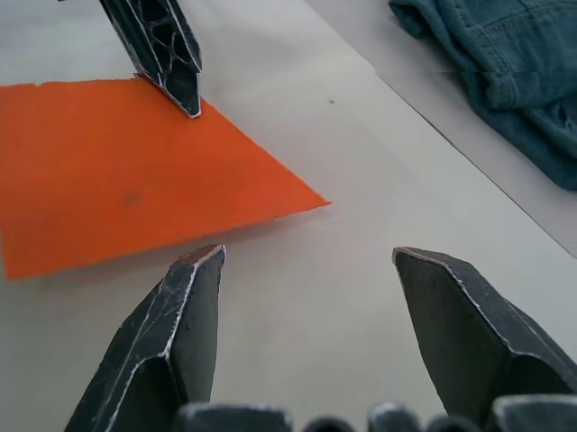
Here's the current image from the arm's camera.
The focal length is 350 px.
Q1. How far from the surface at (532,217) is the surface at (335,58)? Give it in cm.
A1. 19.4 centimeters

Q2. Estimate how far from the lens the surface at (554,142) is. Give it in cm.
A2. 28.1 centimeters

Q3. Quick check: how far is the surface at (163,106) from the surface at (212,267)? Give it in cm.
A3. 11.2 centimeters

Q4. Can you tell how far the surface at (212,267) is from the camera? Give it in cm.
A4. 8.8 centimeters

